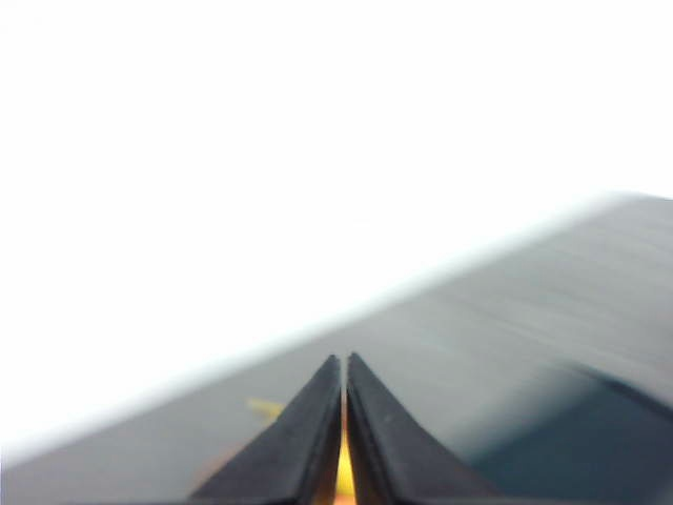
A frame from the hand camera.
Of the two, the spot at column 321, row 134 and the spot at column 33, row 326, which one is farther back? The farther one is the spot at column 321, row 134.
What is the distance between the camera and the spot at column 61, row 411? I'd say 66 centimetres.
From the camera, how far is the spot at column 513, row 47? That's 84 centimetres.
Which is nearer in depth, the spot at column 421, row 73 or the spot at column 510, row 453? I'd say the spot at column 510, row 453.
